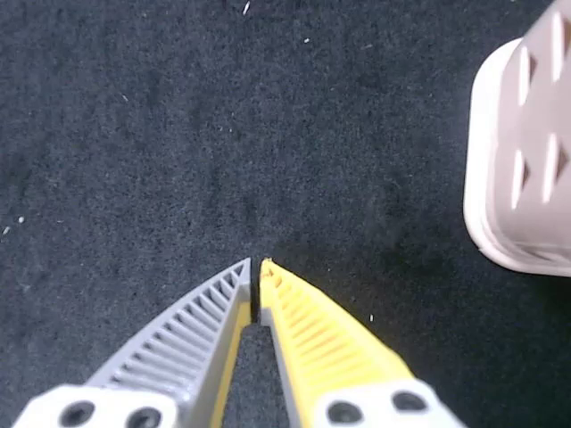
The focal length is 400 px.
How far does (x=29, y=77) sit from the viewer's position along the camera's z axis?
156 millimetres

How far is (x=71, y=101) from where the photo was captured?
0.153m

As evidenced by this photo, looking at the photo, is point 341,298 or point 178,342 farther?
point 341,298

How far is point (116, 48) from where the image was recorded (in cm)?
15.2

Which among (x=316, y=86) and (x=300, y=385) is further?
(x=316, y=86)

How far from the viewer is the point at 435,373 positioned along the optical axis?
12.9cm

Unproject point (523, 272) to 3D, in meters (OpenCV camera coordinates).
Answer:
(0.077, 0.020, 0.127)

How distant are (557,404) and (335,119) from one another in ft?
0.370

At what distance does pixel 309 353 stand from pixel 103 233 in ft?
0.300

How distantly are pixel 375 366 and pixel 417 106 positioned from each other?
8.7 cm

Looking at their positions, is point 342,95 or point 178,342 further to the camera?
point 342,95

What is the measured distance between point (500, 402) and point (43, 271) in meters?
0.160

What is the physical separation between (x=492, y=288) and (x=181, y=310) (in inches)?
3.75

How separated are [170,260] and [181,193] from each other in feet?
0.078

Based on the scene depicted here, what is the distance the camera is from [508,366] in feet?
0.413

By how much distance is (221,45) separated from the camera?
0.479 feet

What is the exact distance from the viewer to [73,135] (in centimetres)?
15.1

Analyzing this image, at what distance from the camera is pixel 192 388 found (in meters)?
0.084

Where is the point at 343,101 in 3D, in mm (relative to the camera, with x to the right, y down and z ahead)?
(23, -37, 139)

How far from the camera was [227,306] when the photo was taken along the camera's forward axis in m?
0.110

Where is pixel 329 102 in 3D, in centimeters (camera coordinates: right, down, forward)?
(1.8, -3.6, 13.9)
